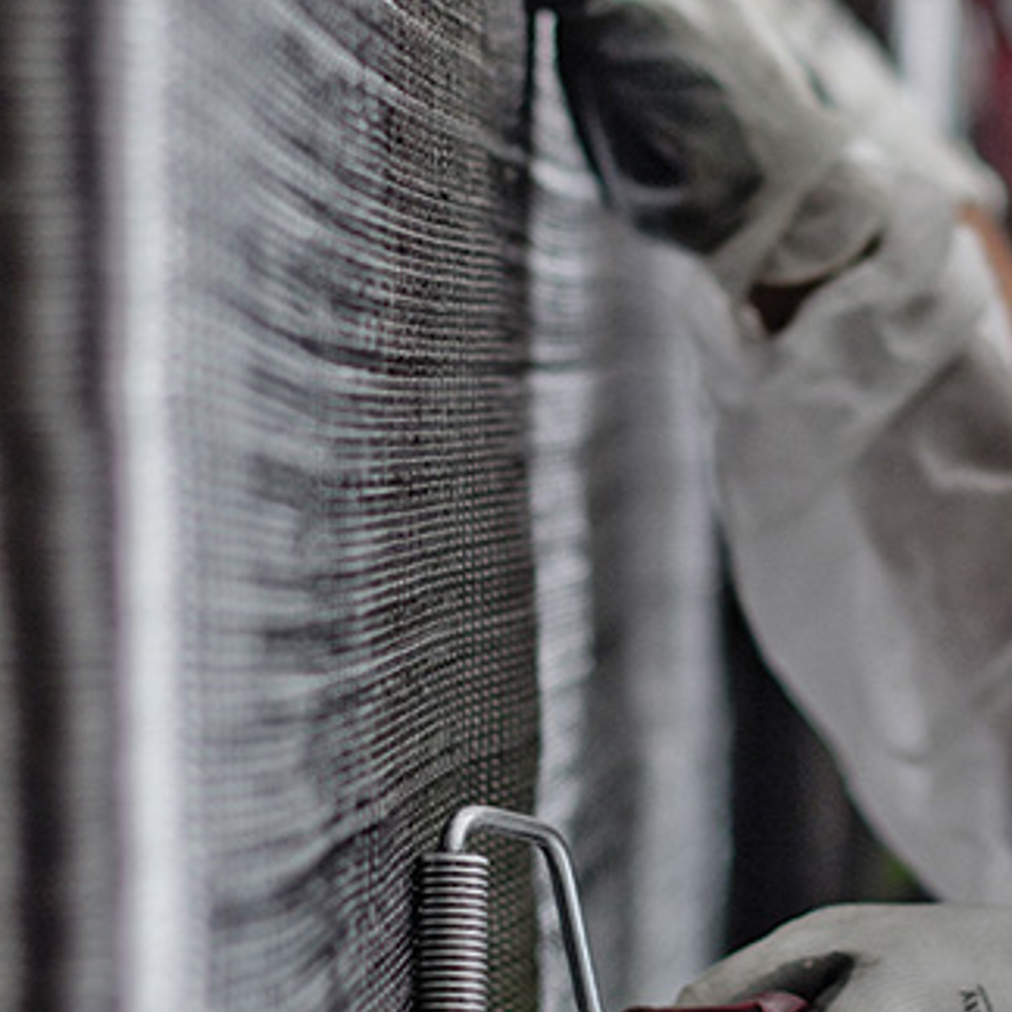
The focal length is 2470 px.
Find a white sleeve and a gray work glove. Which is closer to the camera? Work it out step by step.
White sleeve: pixel (926, 554), depth ≈ 87.9 cm
Gray work glove: pixel (673, 35), depth ≈ 77.2 cm
Depths: 77.2 < 87.9
Closer to the camera: gray work glove
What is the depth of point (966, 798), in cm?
89.0
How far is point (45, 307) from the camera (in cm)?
50.3
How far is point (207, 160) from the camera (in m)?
0.517
